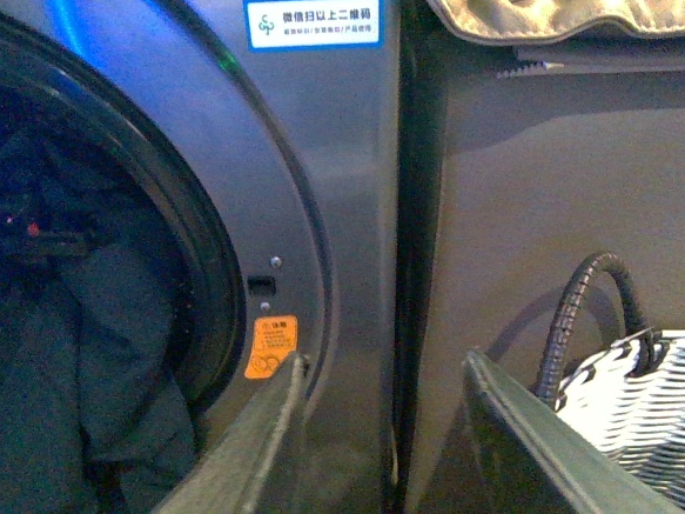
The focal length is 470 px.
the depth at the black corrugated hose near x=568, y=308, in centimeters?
22.5 cm.

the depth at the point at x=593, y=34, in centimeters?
21.3 cm.

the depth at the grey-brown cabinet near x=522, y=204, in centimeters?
28.3 cm.

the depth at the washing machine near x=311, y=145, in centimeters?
25.3 cm.

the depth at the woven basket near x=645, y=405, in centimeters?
34.6 cm.

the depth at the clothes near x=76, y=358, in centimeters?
33.4 cm.

